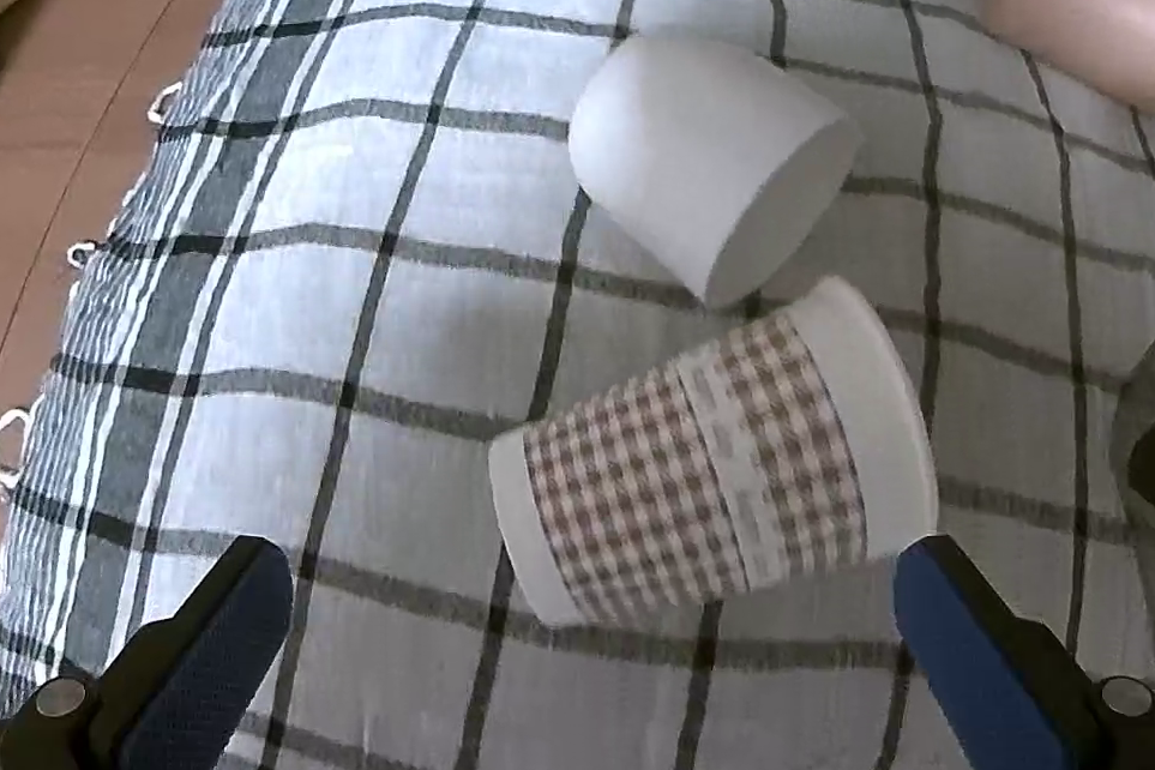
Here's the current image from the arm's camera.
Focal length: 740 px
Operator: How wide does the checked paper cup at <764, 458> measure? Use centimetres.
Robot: 5.6 centimetres
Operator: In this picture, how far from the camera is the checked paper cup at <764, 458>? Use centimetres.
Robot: 14.8 centimetres
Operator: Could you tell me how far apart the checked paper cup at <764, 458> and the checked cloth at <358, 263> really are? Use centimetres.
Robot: 15.3 centimetres
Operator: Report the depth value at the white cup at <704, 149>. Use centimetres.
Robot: 17.9 centimetres
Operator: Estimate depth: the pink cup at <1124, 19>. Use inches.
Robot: 8.5 inches
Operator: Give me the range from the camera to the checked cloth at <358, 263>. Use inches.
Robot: 9.3 inches
